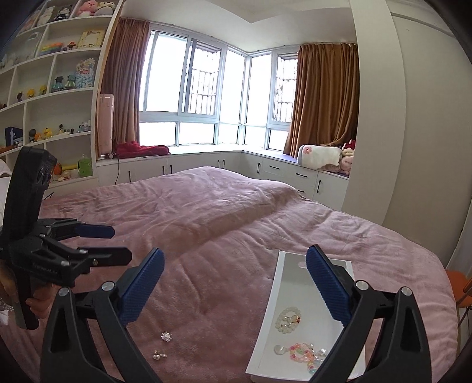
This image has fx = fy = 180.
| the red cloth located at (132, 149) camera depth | 148.1 cm |
